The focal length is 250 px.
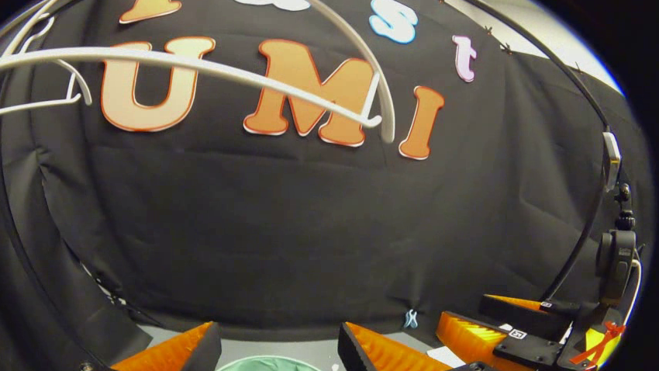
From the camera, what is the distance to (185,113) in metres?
0.478

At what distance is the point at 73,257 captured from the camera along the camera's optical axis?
42.6 centimetres

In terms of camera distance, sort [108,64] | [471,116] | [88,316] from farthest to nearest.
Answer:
1. [471,116]
2. [88,316]
3. [108,64]

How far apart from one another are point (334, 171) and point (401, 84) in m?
0.365

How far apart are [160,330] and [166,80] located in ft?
3.544

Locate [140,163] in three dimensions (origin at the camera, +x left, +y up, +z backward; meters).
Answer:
(0.460, 0.083, -0.486)

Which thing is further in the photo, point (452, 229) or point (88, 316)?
point (452, 229)

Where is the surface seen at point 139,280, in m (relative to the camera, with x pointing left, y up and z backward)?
(0.639, -0.352, -0.600)

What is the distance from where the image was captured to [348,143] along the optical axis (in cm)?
68.7

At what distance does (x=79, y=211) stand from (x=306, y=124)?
729 millimetres

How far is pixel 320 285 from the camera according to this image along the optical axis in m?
0.869

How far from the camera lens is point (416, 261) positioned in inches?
36.24

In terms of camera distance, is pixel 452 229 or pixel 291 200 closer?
pixel 291 200

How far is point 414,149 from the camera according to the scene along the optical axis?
77.5cm

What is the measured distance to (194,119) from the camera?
502mm

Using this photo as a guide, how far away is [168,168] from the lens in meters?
0.522

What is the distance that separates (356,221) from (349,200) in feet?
0.303
